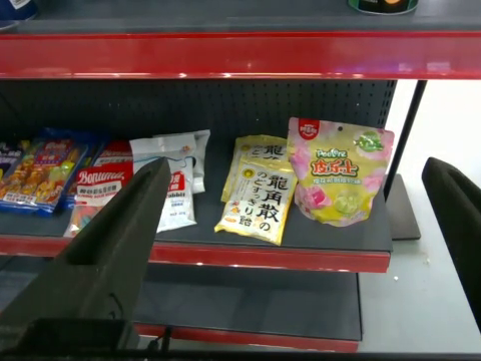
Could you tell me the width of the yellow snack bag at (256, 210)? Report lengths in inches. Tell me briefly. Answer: Around 4.6in across.
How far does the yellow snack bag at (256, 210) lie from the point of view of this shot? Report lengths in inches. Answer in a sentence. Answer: Its depth is about 25.1in.
